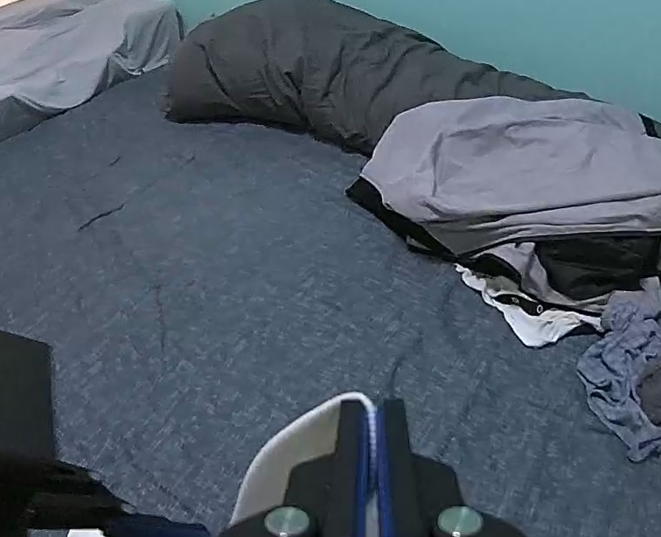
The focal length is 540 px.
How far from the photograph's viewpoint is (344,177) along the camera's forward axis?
3.330ft

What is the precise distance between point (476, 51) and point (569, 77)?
231 mm

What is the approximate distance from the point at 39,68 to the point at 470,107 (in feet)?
3.51

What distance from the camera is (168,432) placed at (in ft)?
1.97

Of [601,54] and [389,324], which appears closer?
[389,324]

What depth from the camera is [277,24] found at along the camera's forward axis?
3.542 ft

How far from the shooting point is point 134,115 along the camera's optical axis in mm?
1176

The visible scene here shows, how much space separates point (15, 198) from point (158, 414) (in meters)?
0.60

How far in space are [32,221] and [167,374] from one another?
452 mm

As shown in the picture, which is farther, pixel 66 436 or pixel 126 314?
pixel 126 314

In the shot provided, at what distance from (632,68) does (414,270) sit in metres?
0.70

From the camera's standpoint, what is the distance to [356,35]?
3.560ft

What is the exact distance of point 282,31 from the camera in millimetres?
1069

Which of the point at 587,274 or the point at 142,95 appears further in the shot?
the point at 142,95

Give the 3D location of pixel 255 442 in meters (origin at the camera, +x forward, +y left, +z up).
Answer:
(0.601, 0.089, -0.202)

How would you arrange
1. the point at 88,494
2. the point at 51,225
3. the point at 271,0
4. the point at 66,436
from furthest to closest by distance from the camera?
the point at 271,0, the point at 51,225, the point at 66,436, the point at 88,494

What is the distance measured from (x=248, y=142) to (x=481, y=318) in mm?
616

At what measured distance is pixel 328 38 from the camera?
3.498 ft

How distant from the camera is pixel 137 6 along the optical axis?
1.37 metres

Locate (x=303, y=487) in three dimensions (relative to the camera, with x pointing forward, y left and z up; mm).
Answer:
(96, 5, -41)

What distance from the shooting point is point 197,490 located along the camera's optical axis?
0.55m

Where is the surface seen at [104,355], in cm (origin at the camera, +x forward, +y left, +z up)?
(67.6, 30.7, -11.5)

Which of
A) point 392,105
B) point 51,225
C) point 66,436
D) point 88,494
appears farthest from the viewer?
point 392,105
